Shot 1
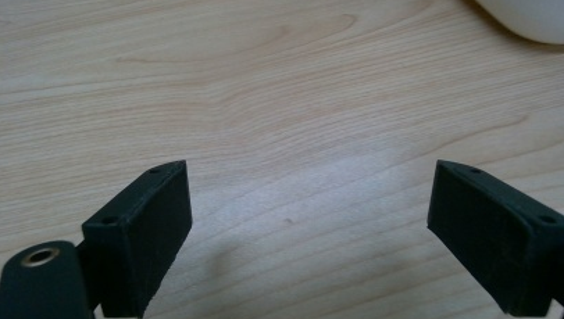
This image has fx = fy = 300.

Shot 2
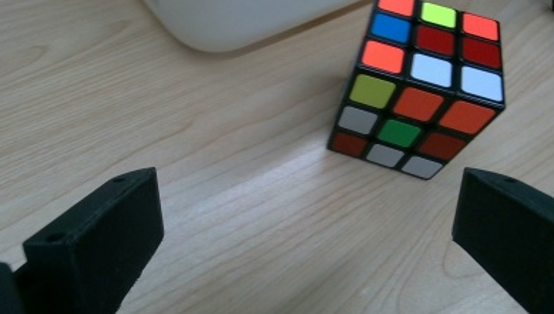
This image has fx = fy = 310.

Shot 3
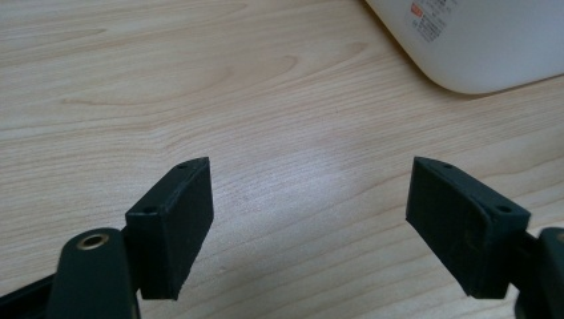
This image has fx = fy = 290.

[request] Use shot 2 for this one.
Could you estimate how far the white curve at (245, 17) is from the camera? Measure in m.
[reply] 0.165
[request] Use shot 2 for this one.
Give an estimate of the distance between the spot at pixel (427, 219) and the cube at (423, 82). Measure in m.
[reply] 0.070
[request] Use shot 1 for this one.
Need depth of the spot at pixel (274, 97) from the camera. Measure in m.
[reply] 0.151
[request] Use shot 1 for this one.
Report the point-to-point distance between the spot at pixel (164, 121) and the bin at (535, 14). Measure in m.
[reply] 0.186
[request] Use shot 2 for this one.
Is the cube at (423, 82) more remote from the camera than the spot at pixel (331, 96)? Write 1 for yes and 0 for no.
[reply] 0
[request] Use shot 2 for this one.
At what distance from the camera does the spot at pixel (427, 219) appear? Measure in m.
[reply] 0.148
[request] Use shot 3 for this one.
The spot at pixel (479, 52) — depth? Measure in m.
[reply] 0.141
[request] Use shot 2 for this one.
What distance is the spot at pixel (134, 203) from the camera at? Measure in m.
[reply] 0.075
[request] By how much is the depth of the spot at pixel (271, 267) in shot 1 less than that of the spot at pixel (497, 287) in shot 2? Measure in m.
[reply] 0.024
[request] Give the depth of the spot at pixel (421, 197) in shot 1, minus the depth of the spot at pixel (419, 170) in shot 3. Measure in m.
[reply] 0.030
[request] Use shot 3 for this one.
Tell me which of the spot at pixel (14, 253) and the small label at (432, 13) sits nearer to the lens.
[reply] spot at pixel (14, 253)
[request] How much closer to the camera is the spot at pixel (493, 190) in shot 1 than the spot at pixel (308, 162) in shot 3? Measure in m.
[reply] 0.080
